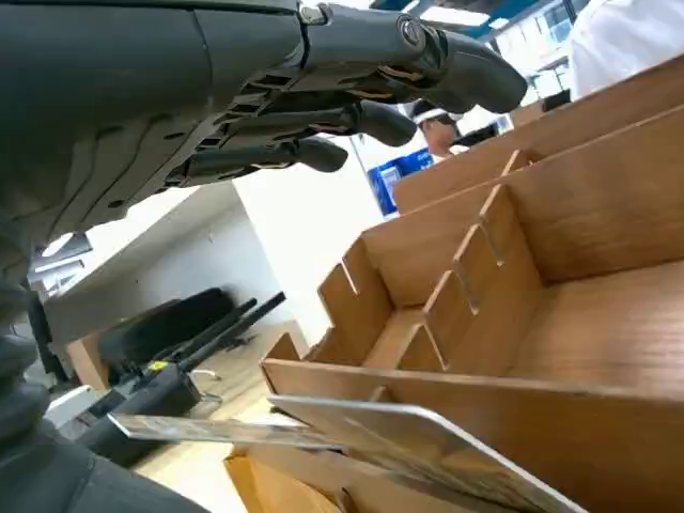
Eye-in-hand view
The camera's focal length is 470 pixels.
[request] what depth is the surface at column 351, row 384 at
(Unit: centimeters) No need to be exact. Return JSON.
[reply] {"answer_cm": 15}
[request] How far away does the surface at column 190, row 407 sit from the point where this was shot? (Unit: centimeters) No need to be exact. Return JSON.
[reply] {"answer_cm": 42}
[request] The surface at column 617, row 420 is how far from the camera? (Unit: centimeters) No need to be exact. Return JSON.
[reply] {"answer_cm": 8}
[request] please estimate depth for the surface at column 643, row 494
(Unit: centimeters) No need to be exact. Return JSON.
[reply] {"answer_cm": 8}
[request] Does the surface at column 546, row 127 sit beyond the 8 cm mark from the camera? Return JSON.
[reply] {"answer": true}
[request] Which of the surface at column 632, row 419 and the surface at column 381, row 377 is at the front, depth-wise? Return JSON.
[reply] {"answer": "surface at column 632, row 419"}
